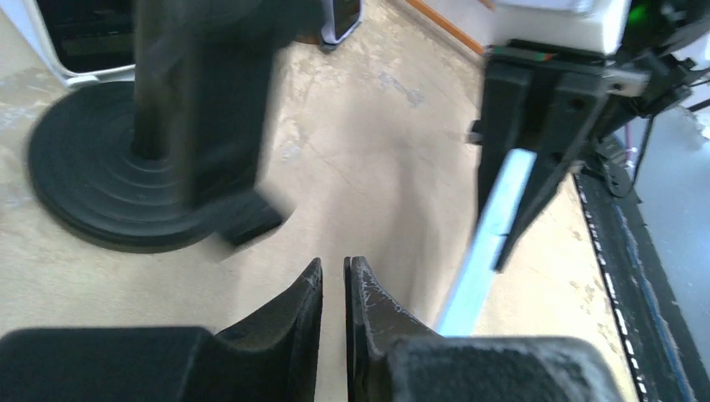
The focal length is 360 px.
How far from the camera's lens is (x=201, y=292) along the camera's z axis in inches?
7.96

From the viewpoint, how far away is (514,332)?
0.291m

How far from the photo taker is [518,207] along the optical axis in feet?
0.693

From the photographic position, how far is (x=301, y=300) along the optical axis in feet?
0.320

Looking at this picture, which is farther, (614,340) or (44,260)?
(614,340)

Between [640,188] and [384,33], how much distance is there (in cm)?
43.6

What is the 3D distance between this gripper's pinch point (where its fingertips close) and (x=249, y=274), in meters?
0.095

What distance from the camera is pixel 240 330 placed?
77mm

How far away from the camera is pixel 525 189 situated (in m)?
0.209

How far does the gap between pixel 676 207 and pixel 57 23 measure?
752 mm

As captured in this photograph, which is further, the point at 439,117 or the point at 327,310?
the point at 439,117

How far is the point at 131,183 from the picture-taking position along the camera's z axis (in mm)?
200

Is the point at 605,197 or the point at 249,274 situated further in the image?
the point at 605,197

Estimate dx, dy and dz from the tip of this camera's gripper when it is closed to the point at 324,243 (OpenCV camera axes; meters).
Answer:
(-0.018, 0.002, 0.106)

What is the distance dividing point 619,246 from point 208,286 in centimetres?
45.5

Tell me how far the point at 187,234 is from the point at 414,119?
25.1 centimetres

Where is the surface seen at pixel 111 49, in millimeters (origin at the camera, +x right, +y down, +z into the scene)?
(-150, -93, 214)

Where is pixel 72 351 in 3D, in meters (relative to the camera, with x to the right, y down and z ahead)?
(-0.026, 0.013, 0.033)

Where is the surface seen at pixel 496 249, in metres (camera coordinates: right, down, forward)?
(0.063, 0.021, 0.167)

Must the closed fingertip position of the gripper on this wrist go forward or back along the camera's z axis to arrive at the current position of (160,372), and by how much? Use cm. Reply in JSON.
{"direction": "back", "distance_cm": 11.6}

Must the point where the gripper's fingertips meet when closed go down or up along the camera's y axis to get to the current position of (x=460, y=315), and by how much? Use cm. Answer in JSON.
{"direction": "down", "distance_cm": 2.3}

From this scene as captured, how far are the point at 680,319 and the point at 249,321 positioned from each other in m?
0.512

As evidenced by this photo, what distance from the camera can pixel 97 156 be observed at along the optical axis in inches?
7.80

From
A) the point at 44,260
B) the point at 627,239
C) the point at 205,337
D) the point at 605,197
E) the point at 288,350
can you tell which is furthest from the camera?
the point at 605,197

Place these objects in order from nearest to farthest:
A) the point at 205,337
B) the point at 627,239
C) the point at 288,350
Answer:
the point at 205,337 → the point at 288,350 → the point at 627,239

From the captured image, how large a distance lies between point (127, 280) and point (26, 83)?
14.0 centimetres

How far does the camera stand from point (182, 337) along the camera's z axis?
0.035 meters
